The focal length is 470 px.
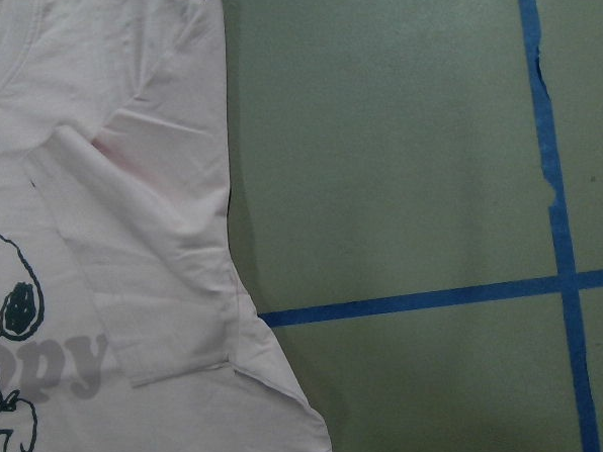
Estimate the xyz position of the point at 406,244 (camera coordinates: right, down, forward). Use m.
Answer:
(0.064, 0.011, 0.284)

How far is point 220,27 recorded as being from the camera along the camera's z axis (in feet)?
0.988

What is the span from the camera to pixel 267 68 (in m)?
0.297

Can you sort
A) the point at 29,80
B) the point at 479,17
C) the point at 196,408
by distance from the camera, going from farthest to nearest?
the point at 29,80
the point at 196,408
the point at 479,17

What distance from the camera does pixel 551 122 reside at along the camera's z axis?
27.0 centimetres

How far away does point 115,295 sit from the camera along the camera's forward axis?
0.312 m

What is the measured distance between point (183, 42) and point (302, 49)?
0.078 m

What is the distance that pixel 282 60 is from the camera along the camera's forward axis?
29.5cm

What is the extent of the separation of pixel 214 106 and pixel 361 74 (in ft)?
0.312

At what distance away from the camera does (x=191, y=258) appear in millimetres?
298

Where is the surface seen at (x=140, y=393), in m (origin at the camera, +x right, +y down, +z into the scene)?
(-0.107, 0.111, 0.309)

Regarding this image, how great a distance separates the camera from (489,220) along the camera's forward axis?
0.905 feet

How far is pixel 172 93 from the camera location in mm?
307

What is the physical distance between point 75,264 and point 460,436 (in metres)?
0.271

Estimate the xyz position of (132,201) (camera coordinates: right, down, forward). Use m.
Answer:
(-0.112, -0.016, 0.310)

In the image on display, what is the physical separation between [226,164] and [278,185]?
3.7 centimetres

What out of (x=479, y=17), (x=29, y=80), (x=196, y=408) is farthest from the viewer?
(x=29, y=80)

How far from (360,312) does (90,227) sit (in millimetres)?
188

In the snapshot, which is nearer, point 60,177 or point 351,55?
point 351,55

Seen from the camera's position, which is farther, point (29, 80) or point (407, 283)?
point (29, 80)

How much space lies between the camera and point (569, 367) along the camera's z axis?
0.269 m

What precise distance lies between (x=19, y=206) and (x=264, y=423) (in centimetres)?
22.3
